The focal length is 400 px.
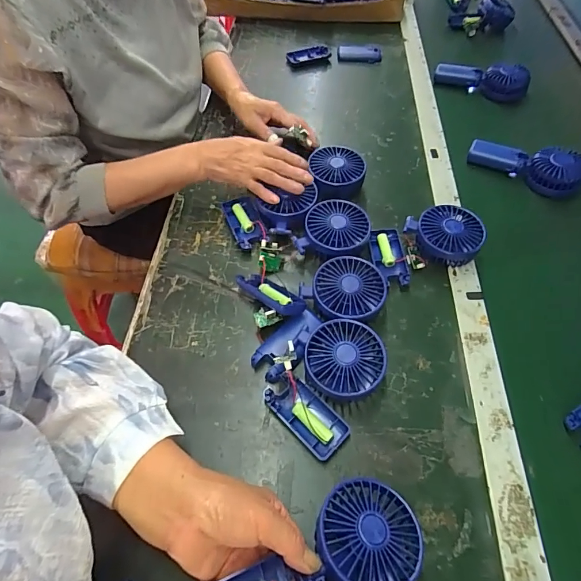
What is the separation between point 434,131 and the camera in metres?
0.680

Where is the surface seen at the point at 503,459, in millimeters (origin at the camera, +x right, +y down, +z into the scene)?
(217, 172, 406)

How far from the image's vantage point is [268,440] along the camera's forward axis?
42.6 centimetres

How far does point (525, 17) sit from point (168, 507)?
4.033ft

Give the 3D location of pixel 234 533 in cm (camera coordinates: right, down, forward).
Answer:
(-4.1, 18.1, 31.1)

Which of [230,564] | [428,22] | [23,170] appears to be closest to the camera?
[230,564]

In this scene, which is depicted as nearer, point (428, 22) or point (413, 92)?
point (413, 92)

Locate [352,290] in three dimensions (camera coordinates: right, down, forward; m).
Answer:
(0.073, 0.000, 0.472)

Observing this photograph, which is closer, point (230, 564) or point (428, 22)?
point (230, 564)

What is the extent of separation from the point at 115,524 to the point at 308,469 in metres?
0.184

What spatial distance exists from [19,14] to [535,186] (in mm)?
705

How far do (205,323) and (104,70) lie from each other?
34.4 centimetres

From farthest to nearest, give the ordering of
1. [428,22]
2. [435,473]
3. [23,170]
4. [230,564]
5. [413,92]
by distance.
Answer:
[428,22]
[413,92]
[23,170]
[435,473]
[230,564]

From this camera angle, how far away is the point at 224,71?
66.4 cm

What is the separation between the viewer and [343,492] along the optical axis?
1.191ft

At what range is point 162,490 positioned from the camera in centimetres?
31.9

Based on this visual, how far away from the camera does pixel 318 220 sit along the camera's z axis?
534 mm

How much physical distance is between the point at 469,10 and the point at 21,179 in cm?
108.8

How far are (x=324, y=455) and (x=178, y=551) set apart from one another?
0.154 meters

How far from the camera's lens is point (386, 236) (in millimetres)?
548

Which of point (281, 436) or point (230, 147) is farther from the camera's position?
point (230, 147)

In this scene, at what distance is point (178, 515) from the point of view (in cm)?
31.3

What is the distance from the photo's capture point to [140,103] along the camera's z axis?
1.857 feet
